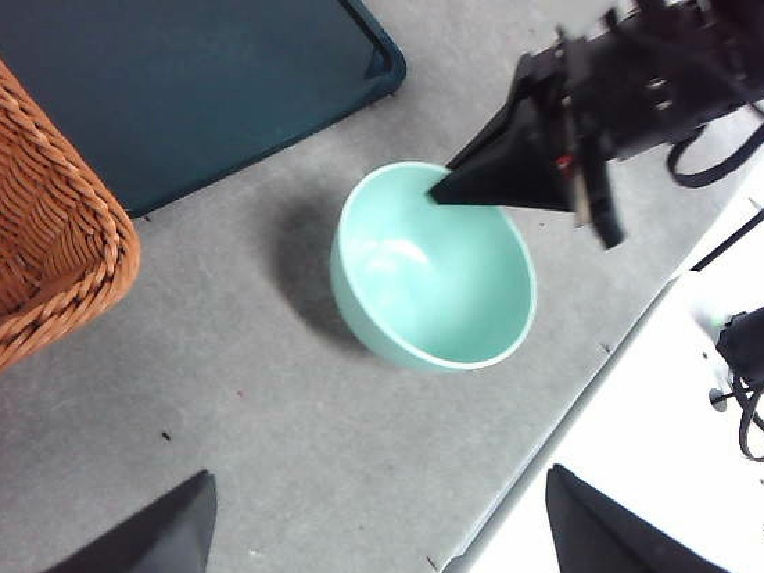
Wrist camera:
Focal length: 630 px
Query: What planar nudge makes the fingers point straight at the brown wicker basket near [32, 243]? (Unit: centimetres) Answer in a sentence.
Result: The sideways and vertical offset from the gripper's axis to the brown wicker basket is 17 centimeters left and 1 centimeter up.
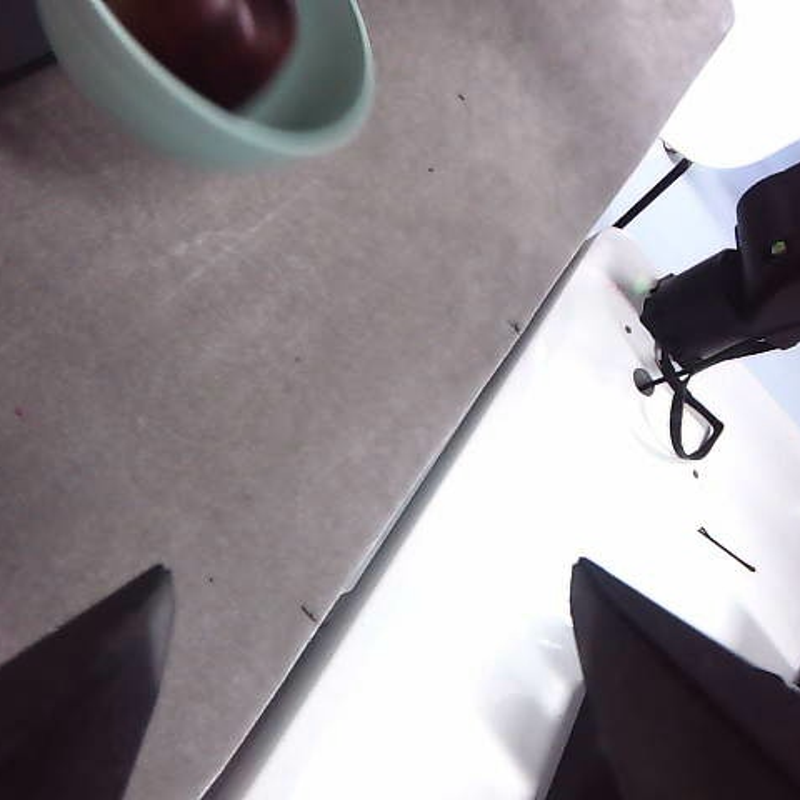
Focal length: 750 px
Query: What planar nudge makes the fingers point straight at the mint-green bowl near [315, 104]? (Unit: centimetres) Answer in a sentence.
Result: The sideways and vertical offset from the gripper's axis to the mint-green bowl is 3 centimeters left and 8 centimeters up.
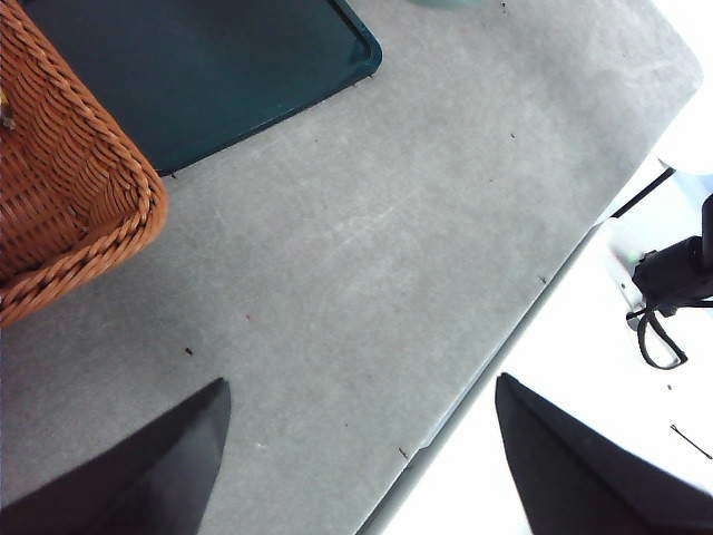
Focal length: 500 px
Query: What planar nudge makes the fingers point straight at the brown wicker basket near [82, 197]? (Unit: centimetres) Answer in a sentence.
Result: The sideways and vertical offset from the gripper's axis to the brown wicker basket is 16 centimeters left and 1 centimeter up.
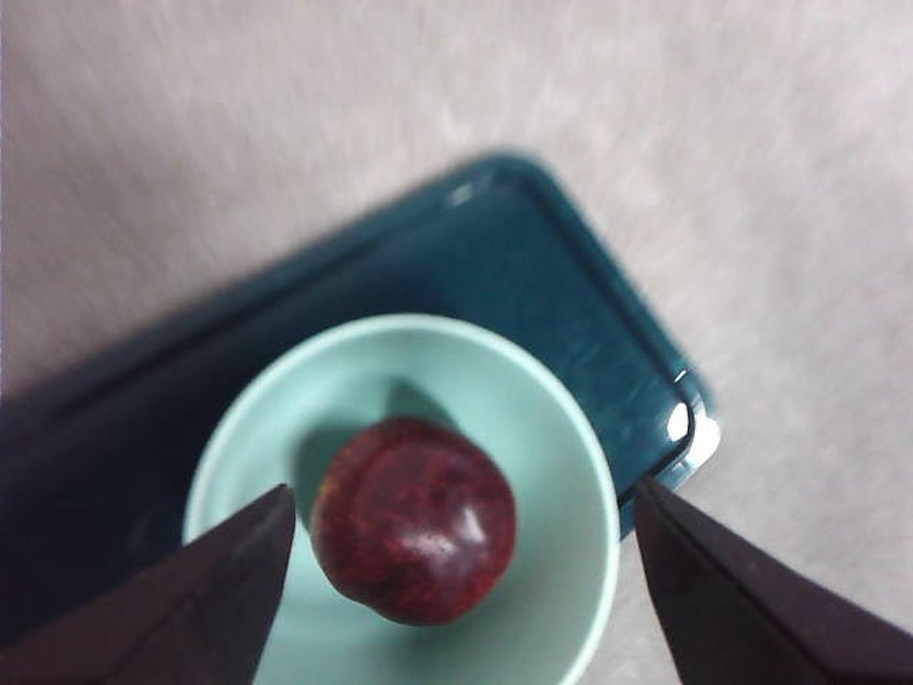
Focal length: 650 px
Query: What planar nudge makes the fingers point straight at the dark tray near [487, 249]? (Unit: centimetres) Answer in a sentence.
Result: The sideways and vertical offset from the gripper's axis to the dark tray is 1 centimeter right and 1 centimeter up.
